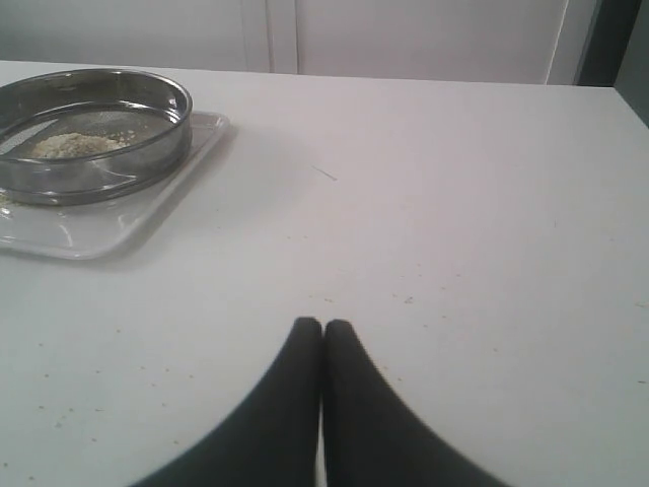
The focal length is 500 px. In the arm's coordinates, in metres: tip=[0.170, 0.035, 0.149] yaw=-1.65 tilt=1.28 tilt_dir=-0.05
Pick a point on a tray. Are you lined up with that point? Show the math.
Tray: at (113, 217)
Where the gripper would land if lowered straight down: below the picture
Gap right in the picture: about -0.189 m
Gap up in the picture: about 0.271 m
Picture right, in the arm's axes = (cos(yaw), sin(yaw)) = (cos(-1.65), sin(-1.65)) = (-0.079, -0.997)
Picture up, in the arm's axes = (-sin(yaw), cos(yaw)) = (0.997, -0.079)
Move = gap right * picture right + gap up * picture up = -0.189 * (-0.079, -0.997) + 0.271 * (0.997, -0.079) = (0.285, 0.167) m
New position = tip + move = (0.170, 0.035) + (0.285, 0.167) = (0.455, 0.202) m
Length of the move = sqrt(0.285^2 + 0.167^2) = 0.330 m
Lined up (within 0.02 m)? 0.330 >= 0.02, so no
